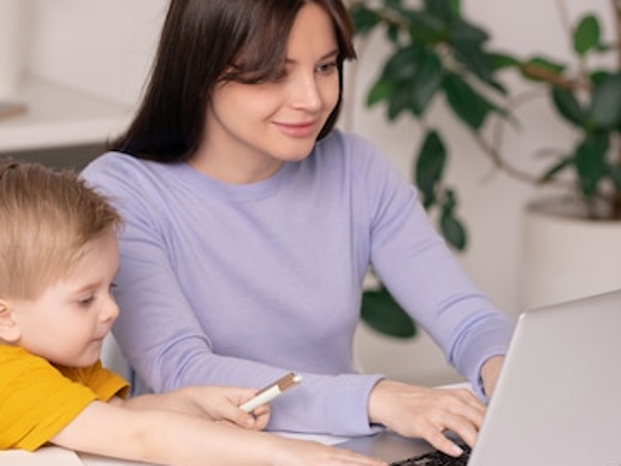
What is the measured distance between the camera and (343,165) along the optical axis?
2.34 meters

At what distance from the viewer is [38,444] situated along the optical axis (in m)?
1.81

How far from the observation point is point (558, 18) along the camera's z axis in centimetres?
458

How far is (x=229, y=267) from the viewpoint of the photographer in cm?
224

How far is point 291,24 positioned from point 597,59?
2.73 meters

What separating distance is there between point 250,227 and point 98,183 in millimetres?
216

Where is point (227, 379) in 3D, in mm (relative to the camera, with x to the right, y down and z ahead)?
(-98, 174, 2016)

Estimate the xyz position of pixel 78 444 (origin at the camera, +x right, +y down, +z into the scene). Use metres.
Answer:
(-0.25, 0.23, 1.81)

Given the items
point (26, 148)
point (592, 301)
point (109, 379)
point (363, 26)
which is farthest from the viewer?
point (363, 26)

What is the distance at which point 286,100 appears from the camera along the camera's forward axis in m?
2.11

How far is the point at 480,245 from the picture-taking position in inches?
181

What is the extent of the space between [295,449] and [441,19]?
2200 millimetres

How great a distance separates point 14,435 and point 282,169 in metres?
0.64

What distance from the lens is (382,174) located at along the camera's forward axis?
235 cm

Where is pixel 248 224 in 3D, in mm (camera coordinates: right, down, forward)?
(-82, -11, 2252)

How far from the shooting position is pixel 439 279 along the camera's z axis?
2.29m

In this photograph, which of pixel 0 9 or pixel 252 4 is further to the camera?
pixel 0 9

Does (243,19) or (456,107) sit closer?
(243,19)

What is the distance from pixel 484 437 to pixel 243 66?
0.66m

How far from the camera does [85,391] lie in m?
1.84

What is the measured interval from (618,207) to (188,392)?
2620 mm

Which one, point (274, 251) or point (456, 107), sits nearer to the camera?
point (274, 251)

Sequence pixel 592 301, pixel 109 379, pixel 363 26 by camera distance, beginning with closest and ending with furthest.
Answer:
1. pixel 592 301
2. pixel 109 379
3. pixel 363 26
